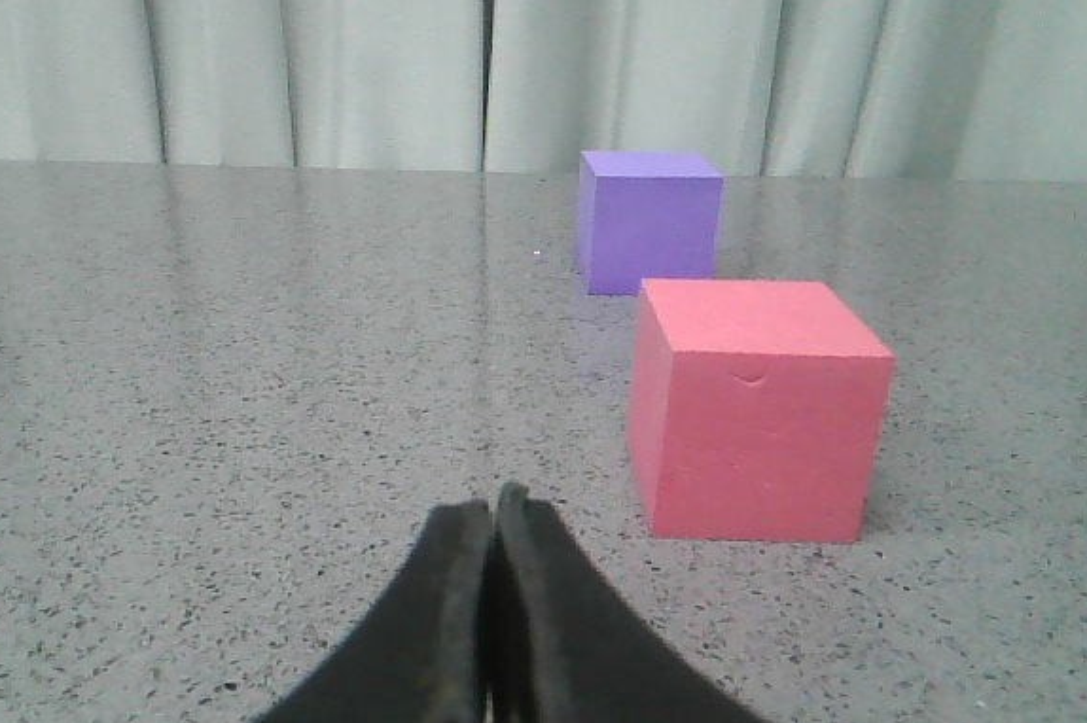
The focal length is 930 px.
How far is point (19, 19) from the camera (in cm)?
64.8
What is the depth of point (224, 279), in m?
0.472
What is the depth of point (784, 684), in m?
0.218
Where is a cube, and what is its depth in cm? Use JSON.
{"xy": [760, 379], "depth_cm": 25.0}
